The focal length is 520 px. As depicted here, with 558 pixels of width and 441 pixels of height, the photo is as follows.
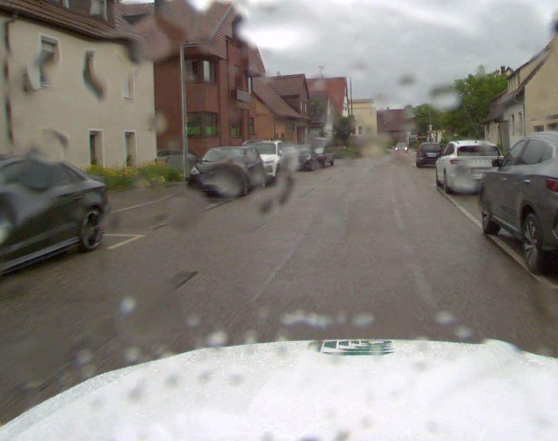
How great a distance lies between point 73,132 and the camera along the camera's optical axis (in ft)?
59.8

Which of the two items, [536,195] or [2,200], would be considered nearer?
[536,195]

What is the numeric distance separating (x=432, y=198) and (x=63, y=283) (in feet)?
35.7

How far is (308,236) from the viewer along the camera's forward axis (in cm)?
886

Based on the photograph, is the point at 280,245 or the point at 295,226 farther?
the point at 295,226

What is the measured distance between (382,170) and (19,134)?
61.6 ft

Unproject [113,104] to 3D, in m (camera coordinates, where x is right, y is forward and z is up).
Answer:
(-6.24, 20.48, 4.47)

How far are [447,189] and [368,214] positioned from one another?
5155 millimetres

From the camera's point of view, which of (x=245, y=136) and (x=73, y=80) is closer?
(x=73, y=80)

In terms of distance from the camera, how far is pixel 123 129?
21.1 m

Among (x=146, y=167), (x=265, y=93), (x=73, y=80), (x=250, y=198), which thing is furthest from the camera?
(x=265, y=93)

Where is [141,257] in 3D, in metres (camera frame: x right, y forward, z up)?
(-1.84, 7.61, -0.45)

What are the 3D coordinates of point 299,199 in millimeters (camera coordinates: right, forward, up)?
(664, 14954, 634)

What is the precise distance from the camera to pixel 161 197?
14955 mm

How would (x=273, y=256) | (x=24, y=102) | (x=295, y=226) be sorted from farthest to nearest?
1. (x=24, y=102)
2. (x=295, y=226)
3. (x=273, y=256)

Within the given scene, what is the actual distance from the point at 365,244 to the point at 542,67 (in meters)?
25.9

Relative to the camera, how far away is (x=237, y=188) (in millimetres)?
15215

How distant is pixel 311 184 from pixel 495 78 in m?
46.8

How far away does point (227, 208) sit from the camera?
12.8m

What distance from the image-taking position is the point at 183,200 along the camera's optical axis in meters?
15.0

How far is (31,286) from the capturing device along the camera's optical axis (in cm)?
613

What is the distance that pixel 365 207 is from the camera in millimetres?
12557

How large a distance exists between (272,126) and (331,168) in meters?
12.5
